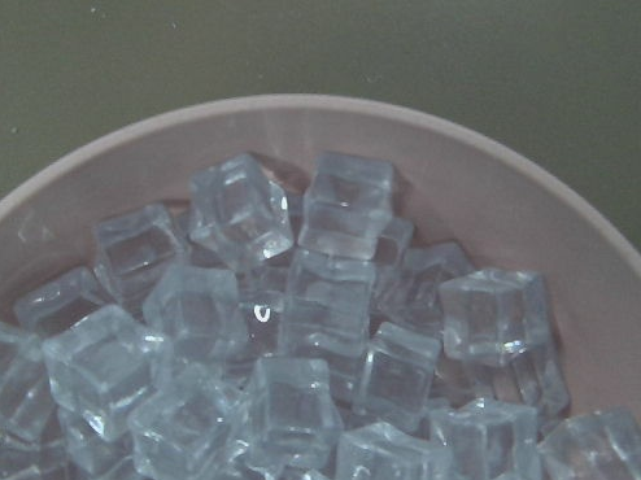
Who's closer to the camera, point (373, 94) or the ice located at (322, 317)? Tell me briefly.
The ice located at (322, 317).

